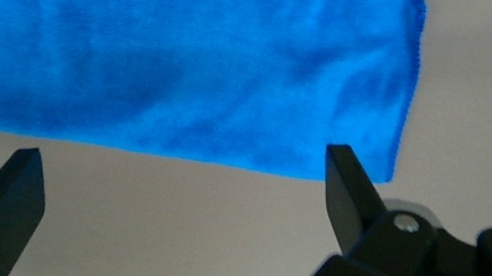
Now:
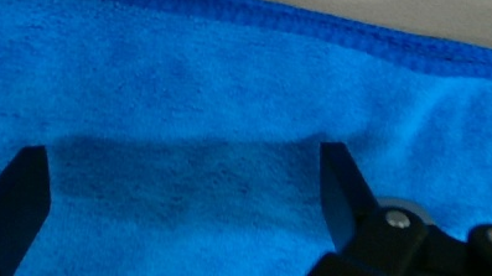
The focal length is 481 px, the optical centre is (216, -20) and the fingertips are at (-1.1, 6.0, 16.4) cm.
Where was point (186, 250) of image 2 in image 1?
[203, 74]
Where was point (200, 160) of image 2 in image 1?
[210, 23]
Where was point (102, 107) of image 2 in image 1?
out of view
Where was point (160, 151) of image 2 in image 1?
[190, 19]
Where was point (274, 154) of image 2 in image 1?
[247, 19]
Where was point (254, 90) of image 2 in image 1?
out of view
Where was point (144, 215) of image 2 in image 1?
[181, 53]
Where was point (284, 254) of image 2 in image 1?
[253, 75]
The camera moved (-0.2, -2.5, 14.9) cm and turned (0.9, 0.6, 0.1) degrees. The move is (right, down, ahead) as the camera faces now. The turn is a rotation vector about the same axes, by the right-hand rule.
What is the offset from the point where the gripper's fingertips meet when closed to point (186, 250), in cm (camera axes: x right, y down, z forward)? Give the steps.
Match in image 1: (203, 74)
Lens distortion: small
Without the rotation = (203, 74) rotated by (-0.9, -0.6, -0.1) degrees = (198, 82)
Parallax in y = 82 - 250 = -168 px
Pixels from centre = 82 - (-20) = 102 px
Depth = (focal length * move down - pixels from centre * move ahead) / parallax = (481 * (-2.5) - 102 * 14.9) / (-168) = (-1202.5 - 1519.8) / (-168) = -2722.3 / (-168) = 16.2 cm
Right of the camera = (x - centre x) * depth / focal length = (186 - 216) * 16.2 / 481 = -1.0 cm
Down from the camera = (y - centre y) * depth / focal length = (250 - (-20)) * 16.2 / 481 = 9.1 cm
Offset = (right, down, depth) - fingertips = (-1.0, 9.1, 16.2) - (-1.1, 6.0, 16.4) = (0.1, 3.1, -0.2) cm
If I closed now, would that point be between the fingertips? no
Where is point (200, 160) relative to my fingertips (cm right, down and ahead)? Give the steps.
Match in image 1: (210, 23)
Lens distortion: small
Without the rotation = (210, 23) rotated by (-0.9, -0.6, -0.1) degrees = (205, 31)
Parallax in y = 31 - 160 = -129 px
Pixels from centre = 31 - (-20) = 51 px
Depth = (focal length * move down - pixels from centre * move ahead) / parallax = (481 * (-2.5) - 51 * 14.9) / (-129) = (-1202.5 - 759.9) / (-129) = -1962.4 / (-129) = 15.2 cm
Right of the camera = (x - centre x) * depth / focal length = (200 - 216) * 15.2 / 481 = -0.5 cm
Down from the camera = (y - centre y) * depth / focal length = (160 - (-20)) * 15.2 / 481 = 5.7 cm
Offset = (right, down, depth) - fingertips = (-0.5, 5.7, 15.2) - (-1.1, 6.0, 16.4) = (0.6, -0.3, -1.2) cm
If I closed now, would that point be between the fingertips? yes
